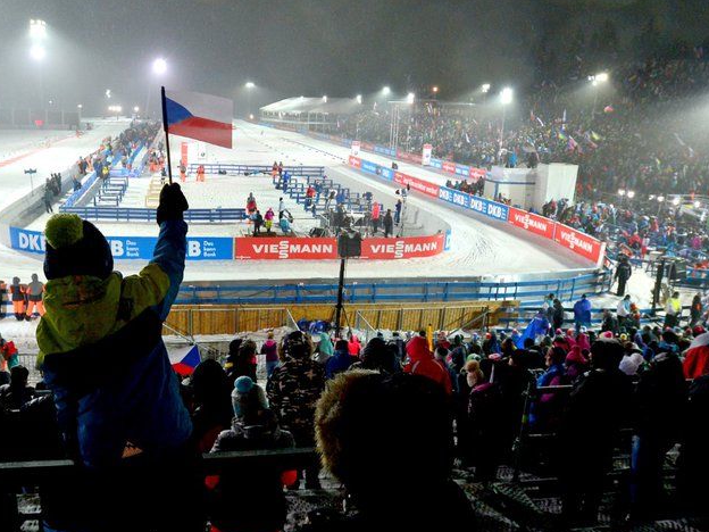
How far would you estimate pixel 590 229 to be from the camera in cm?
2719

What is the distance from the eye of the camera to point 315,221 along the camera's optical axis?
101ft

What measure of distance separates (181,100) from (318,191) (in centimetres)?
3101

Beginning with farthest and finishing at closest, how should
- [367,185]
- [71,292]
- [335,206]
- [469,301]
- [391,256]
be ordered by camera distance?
[367,185], [335,206], [391,256], [469,301], [71,292]

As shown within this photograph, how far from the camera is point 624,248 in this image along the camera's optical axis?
2403 cm

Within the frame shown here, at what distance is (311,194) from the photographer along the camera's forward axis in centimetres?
3286

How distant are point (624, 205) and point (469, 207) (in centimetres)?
766

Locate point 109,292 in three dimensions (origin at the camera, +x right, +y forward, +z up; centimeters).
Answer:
(-92, 217, -10)

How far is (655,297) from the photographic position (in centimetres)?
1765

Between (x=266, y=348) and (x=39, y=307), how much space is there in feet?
27.4

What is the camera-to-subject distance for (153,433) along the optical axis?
7.68 ft

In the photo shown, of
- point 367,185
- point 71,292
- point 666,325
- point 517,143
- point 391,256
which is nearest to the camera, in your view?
point 71,292

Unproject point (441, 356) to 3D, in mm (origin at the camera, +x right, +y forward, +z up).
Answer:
(1071, 7820, -1137)

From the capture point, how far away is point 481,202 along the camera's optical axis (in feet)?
110

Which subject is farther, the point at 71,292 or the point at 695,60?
the point at 695,60

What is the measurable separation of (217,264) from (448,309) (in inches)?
347

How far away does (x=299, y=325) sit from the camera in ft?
46.2

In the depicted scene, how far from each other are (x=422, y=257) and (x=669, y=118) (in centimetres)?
3410

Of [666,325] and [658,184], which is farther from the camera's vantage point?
[658,184]

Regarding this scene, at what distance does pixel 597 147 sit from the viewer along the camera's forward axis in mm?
43409

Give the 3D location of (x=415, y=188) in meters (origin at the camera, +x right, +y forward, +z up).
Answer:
(3.98, 41.28, 5.30)

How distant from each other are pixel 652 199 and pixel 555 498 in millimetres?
30351

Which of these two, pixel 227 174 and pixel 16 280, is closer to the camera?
pixel 16 280
